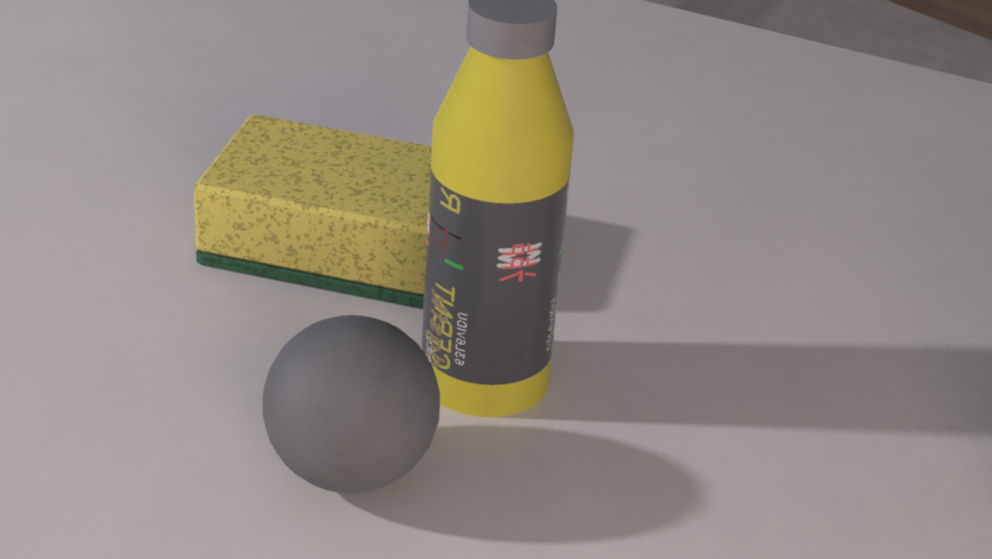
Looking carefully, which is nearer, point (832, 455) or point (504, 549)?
point (504, 549)

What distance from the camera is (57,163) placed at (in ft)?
2.658

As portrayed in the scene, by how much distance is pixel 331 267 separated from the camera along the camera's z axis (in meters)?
0.733

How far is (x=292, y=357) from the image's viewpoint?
611mm

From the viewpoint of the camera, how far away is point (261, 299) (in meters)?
0.733

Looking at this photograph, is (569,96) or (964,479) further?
(569,96)

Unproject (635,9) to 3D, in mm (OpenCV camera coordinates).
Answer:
(75, -145, 984)

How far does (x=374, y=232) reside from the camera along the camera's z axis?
0.719m

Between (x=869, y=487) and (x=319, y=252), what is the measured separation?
0.768ft

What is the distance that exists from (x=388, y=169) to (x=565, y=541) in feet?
0.643

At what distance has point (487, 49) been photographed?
60.8 centimetres

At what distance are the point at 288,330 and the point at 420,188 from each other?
80 millimetres

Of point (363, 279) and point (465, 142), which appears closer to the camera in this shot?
point (465, 142)

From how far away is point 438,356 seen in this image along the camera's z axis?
0.672 meters

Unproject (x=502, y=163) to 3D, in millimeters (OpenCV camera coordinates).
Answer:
(2, -39, 618)

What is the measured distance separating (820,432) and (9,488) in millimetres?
294

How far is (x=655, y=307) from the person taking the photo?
74.6 cm
